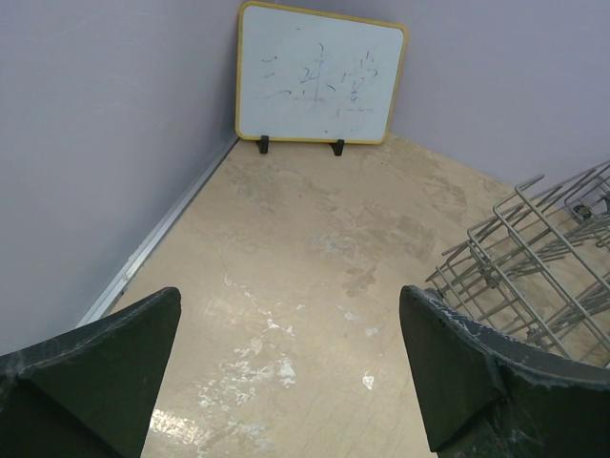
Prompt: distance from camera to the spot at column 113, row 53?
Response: 35.1 cm

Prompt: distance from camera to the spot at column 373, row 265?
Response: 59.2 cm

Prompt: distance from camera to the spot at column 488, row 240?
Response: 68.4 cm

